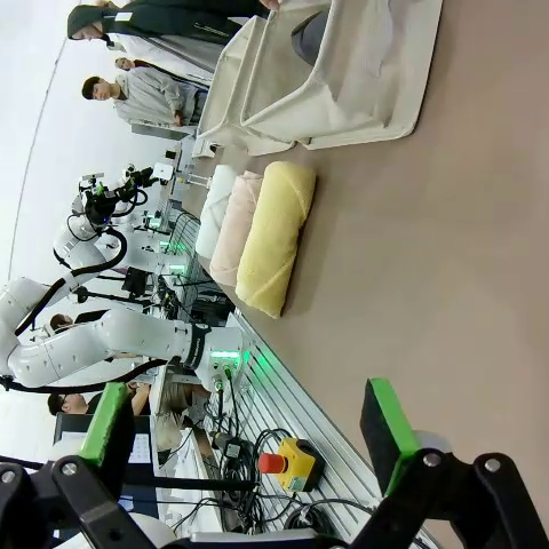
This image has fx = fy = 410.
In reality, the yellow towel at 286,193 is 3 inches wide.
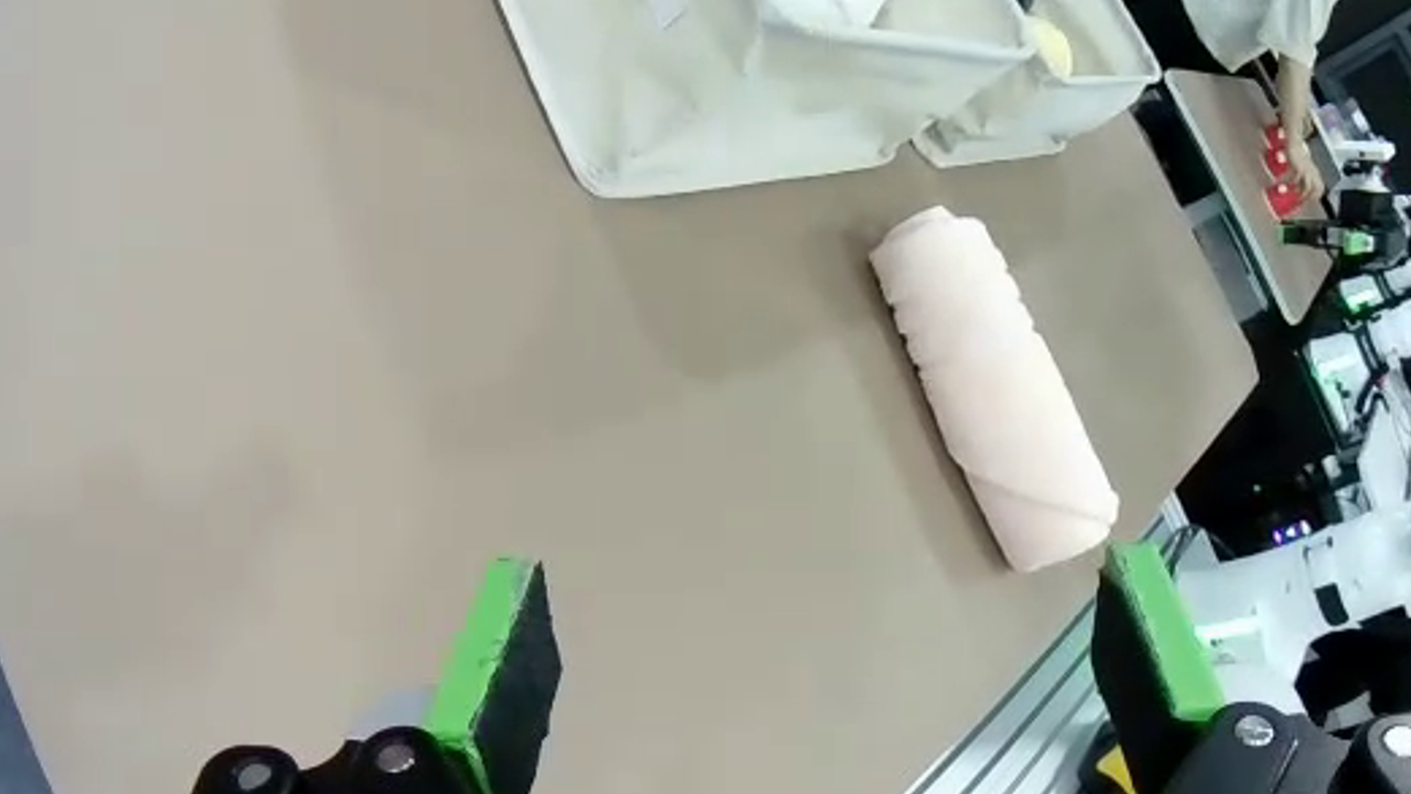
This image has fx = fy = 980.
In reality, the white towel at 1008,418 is 3 inches wide.
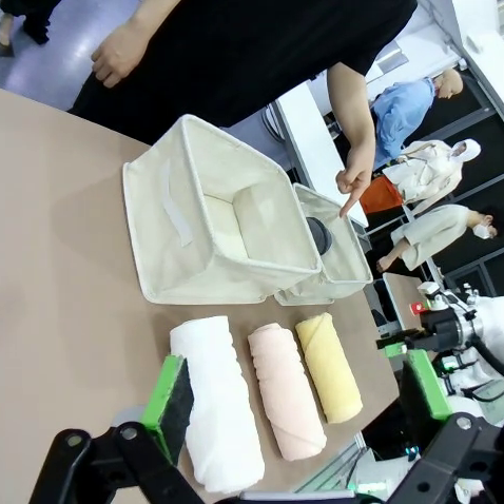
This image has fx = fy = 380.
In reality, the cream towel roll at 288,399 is 3 inches wide.
